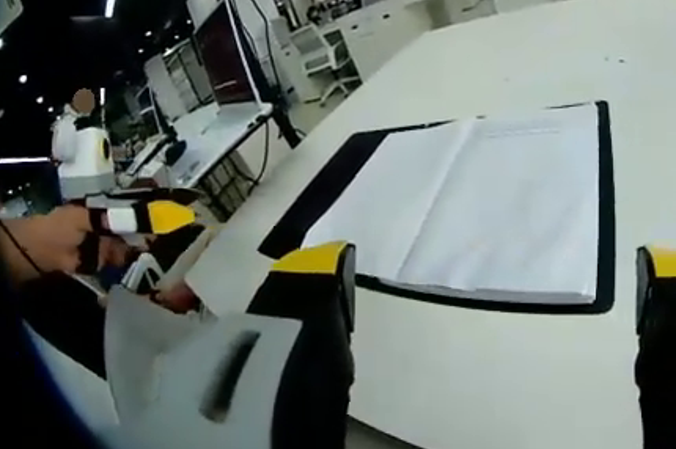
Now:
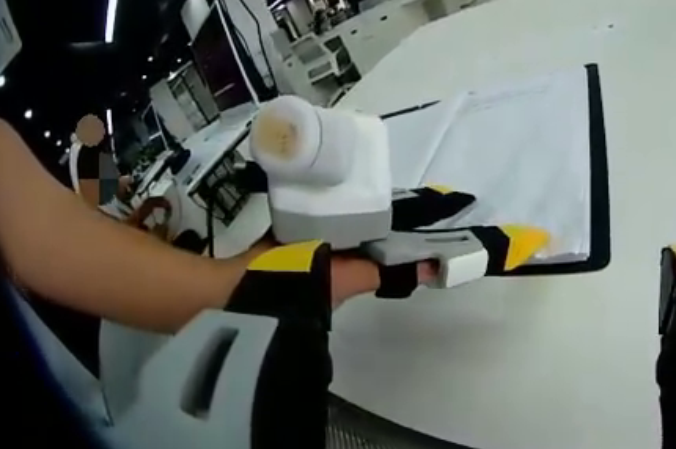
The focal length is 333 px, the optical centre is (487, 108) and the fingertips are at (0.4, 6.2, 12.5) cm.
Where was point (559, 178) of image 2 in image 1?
[568, 219]
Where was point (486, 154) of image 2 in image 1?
[496, 187]
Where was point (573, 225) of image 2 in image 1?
[580, 267]
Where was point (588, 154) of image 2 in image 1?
[597, 197]
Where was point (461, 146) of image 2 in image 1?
[471, 176]
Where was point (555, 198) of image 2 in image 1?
[564, 239]
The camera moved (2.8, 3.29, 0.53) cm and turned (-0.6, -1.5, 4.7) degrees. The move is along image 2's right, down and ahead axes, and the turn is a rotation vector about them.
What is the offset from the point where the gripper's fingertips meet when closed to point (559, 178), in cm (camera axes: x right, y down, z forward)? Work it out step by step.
Match in image 1: (568, 219)
Lens distortion: too large to triangulate
Depth by eye ≈ 28.3 cm
Right of the camera ≈ 6.3 cm
Down from the camera ≈ 6.1 cm
Offset = (right, down, depth) - fingertips = (6.3, 6.1, 28.3) - (0.4, 6.2, 12.5) = (5.9, -0.1, 15.8) cm
Between the fingers? no
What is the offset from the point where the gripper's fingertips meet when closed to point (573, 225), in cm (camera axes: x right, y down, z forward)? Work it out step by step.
Match in image 1: (580, 267)
Lens distortion: too large to triangulate
Depth by eye ≈ 23.2 cm
Right of the camera ≈ 6.3 cm
Down from the camera ≈ 8.7 cm
Offset = (right, down, depth) - fingertips = (6.3, 8.7, 23.2) - (0.4, 6.2, 12.5) = (5.9, 2.5, 10.7) cm
Between the fingers? no
